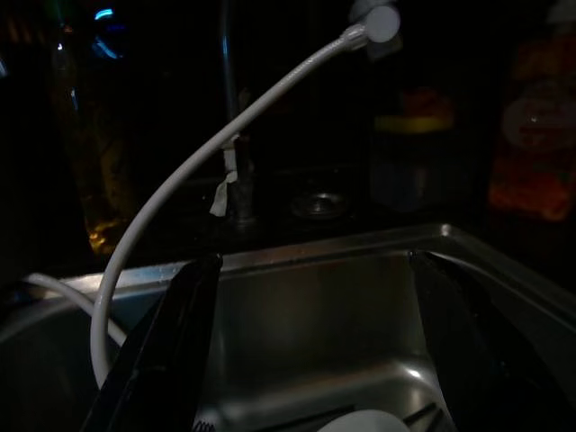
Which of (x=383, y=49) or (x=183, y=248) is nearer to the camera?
(x=383, y=49)

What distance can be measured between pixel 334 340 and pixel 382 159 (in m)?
0.24

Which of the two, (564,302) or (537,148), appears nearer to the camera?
(564,302)

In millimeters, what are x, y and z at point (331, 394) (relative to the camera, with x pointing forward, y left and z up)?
(467, -56, -237)

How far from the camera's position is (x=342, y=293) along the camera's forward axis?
44.7 cm

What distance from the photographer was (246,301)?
1.407 ft

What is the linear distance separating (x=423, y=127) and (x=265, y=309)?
0.964 ft

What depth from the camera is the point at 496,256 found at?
394 mm

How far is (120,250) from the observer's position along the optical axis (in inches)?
11.20

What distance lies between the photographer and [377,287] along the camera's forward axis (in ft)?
1.48

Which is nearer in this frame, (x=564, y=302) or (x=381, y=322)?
(x=564, y=302)

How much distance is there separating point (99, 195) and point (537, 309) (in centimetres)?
45.0

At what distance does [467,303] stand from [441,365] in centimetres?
1.9

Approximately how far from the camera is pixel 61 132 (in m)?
0.37

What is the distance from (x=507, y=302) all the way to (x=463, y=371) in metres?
0.34

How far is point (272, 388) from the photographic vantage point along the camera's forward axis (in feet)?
1.52

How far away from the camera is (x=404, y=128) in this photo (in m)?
0.46

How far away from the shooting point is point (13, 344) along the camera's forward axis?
0.34 meters

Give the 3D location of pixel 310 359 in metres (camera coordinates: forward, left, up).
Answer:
(0.466, -0.030, -0.191)

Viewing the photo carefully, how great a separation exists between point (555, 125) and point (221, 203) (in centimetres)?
38.2

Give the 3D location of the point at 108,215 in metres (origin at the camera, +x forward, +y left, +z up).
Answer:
(0.406, 0.201, -0.006)
